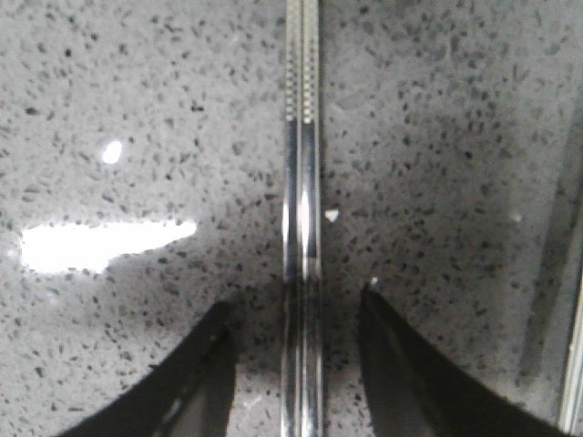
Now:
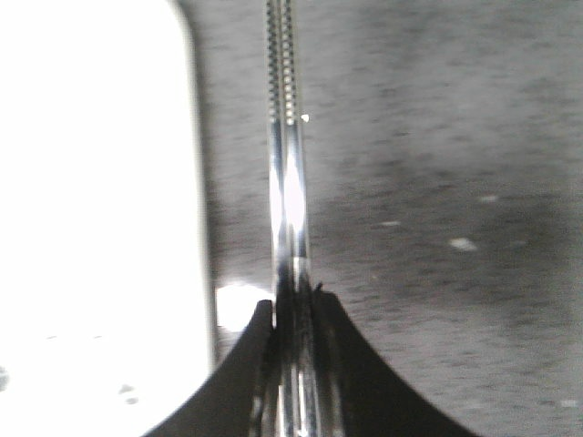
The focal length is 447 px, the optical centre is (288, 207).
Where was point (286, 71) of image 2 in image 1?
moved
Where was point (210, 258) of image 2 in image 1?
out of view
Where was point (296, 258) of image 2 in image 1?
moved
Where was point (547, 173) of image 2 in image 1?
[416, 175]
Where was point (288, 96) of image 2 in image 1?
moved
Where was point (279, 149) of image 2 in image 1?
moved
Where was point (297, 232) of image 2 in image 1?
moved
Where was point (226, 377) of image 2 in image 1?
on the gripper
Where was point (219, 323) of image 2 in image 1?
out of view
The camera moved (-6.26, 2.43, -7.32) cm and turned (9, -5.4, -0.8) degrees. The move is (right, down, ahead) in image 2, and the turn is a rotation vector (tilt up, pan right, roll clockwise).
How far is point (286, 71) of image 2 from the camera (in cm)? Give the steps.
Match in image 1: it moved, so can't triangulate
Depth ≈ 10.6 cm
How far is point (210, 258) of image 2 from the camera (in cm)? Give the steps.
Match in image 1: out of view, so can't triangulate
Depth ≈ 19.8 cm
